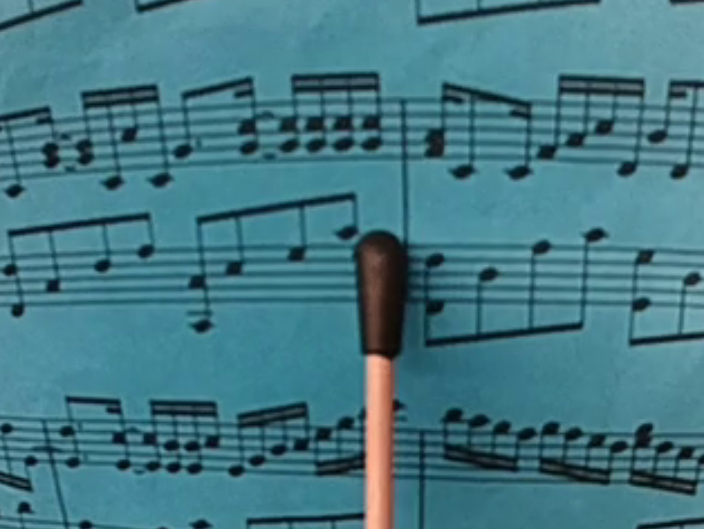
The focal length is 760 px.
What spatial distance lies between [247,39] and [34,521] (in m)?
0.07

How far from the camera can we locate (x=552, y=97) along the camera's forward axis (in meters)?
0.08

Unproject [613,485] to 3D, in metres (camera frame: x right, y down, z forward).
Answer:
(0.030, 0.025, 0.082)

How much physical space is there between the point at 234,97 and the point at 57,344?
0.122 feet

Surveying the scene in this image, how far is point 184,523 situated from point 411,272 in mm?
43

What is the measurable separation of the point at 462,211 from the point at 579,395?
2.4cm

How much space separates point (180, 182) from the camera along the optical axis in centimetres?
8.3

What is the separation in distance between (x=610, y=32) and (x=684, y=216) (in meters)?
0.02

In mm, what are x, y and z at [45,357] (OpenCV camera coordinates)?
(-38, 11, 89)

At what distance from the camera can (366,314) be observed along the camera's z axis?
0.258ft

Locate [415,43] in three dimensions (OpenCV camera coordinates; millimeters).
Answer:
(6, -23, 76)

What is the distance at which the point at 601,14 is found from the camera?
7.3cm

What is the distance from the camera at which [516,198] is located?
7.8 cm

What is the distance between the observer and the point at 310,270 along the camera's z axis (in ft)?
0.27

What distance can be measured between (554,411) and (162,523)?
1.99 inches

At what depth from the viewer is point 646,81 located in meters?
0.07

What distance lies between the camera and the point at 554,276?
7.9 centimetres

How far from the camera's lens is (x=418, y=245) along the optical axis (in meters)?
0.08
